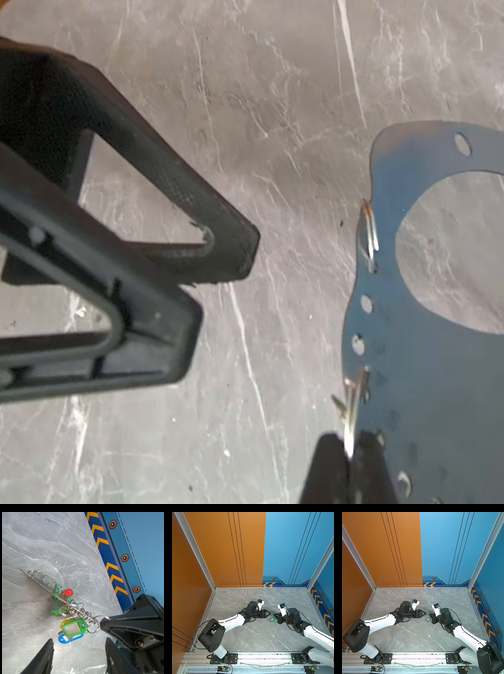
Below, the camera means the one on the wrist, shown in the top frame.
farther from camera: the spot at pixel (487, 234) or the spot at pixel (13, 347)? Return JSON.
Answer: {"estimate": "spot at pixel (487, 234)"}
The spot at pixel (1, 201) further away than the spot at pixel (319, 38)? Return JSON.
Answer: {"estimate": false}
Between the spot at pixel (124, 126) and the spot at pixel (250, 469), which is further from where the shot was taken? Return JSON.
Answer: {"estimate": "spot at pixel (250, 469)"}
